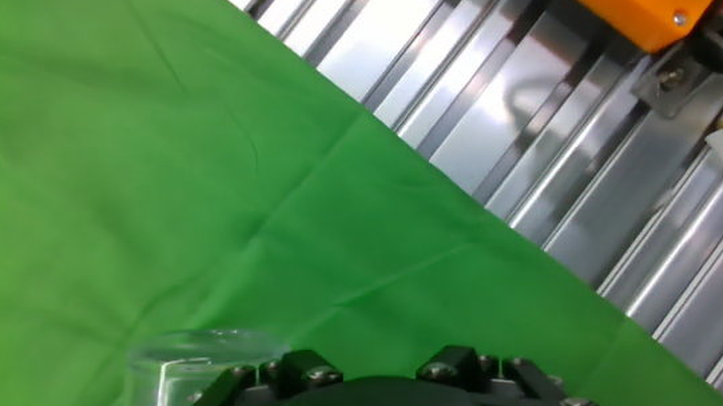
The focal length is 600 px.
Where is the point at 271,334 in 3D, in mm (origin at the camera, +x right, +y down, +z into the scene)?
(-47, 69, 322)

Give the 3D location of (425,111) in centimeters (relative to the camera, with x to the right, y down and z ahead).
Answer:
(3.5, -5.0, 32.5)

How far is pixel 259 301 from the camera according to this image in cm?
32.2

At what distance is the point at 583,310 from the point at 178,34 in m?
0.259

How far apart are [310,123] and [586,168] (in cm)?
15.2

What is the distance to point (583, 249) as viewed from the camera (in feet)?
1.065

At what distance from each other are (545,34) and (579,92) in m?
0.037

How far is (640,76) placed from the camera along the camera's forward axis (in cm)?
32.3

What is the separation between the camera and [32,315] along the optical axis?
0.322 metres

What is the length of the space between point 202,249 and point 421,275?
116mm

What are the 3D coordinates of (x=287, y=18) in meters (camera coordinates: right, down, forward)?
(-0.039, -0.100, 0.326)

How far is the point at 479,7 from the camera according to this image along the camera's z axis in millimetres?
326

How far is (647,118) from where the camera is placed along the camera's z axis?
12.79 inches

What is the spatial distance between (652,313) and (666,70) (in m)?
0.132

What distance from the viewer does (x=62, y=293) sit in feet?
1.057

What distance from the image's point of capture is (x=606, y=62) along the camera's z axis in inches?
12.79

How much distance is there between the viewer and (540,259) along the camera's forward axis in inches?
12.58

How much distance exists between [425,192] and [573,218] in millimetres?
83
